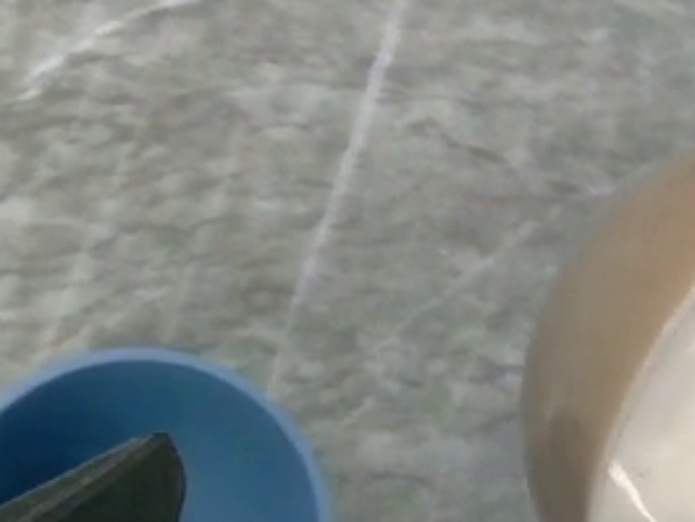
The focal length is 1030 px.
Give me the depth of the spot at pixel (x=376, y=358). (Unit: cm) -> 39.5 centimeters.
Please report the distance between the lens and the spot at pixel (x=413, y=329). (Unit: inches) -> 15.9 inches.
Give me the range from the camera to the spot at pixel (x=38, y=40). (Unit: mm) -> 378 millimeters.
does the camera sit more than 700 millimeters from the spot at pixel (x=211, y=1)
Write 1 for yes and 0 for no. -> 0
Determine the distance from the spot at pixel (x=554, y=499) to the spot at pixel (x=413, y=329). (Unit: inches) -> 9.6 inches.
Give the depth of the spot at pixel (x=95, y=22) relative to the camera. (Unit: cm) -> 38.6 centimeters.
